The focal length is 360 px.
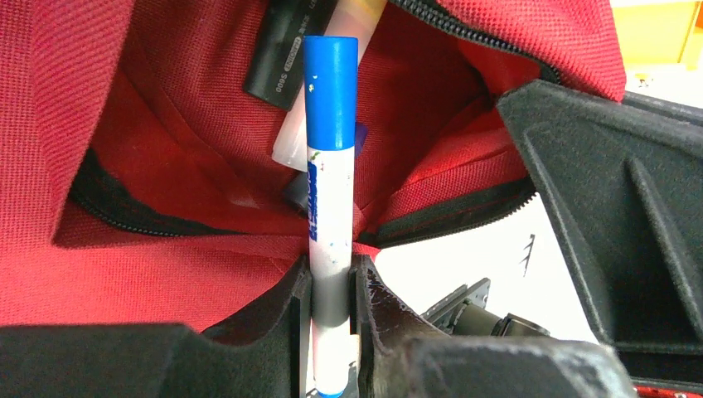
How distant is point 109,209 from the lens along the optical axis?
0.121 meters

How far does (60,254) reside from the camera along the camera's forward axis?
0.447 feet

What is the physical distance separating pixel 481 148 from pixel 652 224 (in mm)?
56

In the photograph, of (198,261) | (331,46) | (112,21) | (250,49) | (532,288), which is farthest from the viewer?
(532,288)

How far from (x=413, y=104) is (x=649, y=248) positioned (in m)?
0.128

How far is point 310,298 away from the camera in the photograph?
99 millimetres

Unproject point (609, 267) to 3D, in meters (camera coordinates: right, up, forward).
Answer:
(0.075, -0.019, 0.105)

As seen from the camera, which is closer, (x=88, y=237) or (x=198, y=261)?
(x=88, y=237)

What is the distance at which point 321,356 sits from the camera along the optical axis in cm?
13.9

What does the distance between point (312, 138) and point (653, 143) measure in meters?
0.087

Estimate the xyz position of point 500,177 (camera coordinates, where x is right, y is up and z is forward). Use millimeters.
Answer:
(52, 9, 129)

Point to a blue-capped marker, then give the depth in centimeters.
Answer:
[330, 166], 10.7 centimeters

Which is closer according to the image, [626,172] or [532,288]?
[626,172]

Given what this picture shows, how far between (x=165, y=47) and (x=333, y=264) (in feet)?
0.314

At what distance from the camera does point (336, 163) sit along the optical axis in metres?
0.107

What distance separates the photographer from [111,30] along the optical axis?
0.073 meters

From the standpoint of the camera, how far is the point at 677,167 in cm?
8.5

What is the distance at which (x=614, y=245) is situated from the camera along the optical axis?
0.334ft
